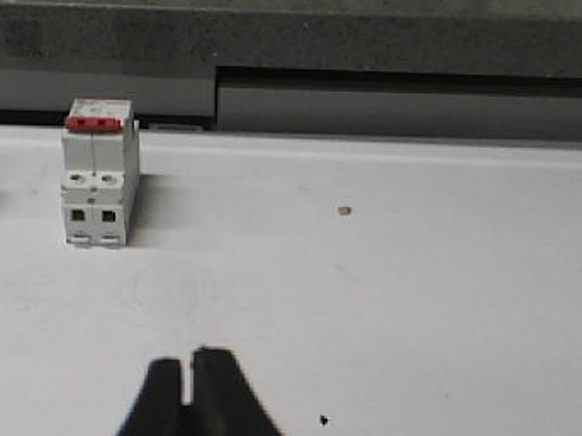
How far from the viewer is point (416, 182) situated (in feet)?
1.838

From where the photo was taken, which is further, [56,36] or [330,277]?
[56,36]

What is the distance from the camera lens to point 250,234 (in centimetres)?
50.2

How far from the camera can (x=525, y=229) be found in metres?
0.525

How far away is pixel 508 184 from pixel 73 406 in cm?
32.0

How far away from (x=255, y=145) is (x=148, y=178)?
0.277 feet

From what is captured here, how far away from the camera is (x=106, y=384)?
39.8 cm

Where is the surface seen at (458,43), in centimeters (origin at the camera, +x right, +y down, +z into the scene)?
(10.5, -11.1, 54.5)

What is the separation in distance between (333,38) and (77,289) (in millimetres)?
230

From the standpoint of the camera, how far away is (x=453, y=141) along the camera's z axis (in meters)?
0.606

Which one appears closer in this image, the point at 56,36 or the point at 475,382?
the point at 475,382

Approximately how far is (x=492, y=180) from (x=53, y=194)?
28.5 cm

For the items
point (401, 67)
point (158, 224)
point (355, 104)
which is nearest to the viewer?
point (158, 224)

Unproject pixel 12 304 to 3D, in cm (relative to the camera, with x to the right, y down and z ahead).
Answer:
(-14.9, 4.7, 43.7)

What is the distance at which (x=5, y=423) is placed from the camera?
0.374 meters

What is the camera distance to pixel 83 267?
0.466 metres

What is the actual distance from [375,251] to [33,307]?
19.8cm

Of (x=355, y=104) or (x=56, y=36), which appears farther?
(x=355, y=104)

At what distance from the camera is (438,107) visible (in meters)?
0.603

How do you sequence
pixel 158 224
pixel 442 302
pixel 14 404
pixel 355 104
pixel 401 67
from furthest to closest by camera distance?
pixel 355 104 > pixel 401 67 > pixel 158 224 > pixel 442 302 > pixel 14 404

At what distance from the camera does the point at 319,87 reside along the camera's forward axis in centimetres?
59.4

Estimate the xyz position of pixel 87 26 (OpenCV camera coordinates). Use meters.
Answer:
(-0.132, -0.125, 0.530)

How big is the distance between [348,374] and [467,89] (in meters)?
0.265
